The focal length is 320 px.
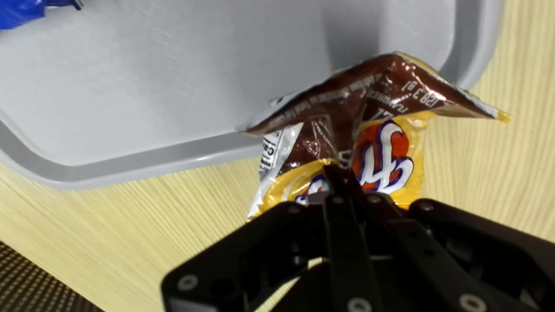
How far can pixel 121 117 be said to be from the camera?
0.273 meters

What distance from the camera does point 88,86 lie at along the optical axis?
0.256 meters

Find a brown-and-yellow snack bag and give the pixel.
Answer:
(368,129)

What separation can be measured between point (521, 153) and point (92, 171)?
390 millimetres

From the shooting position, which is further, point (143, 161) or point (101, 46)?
point (143, 161)

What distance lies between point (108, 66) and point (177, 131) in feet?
0.238

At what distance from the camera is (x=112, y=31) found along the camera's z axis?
226mm

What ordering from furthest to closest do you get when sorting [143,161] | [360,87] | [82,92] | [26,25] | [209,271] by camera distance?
[143,161] > [82,92] > [26,25] > [360,87] > [209,271]

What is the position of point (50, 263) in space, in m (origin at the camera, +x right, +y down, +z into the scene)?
(-0.319, 0.154, 0.440)

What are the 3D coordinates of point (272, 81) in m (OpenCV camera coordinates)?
(-0.006, -0.054, 0.242)

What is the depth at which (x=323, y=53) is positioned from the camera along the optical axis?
225mm

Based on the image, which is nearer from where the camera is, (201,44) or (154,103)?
(201,44)

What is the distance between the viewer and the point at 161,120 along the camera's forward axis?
0.891 feet

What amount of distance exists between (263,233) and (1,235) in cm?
46.7

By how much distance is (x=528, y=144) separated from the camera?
264 mm

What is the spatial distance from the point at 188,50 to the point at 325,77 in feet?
0.336

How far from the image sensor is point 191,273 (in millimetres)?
88

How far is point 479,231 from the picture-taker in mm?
104
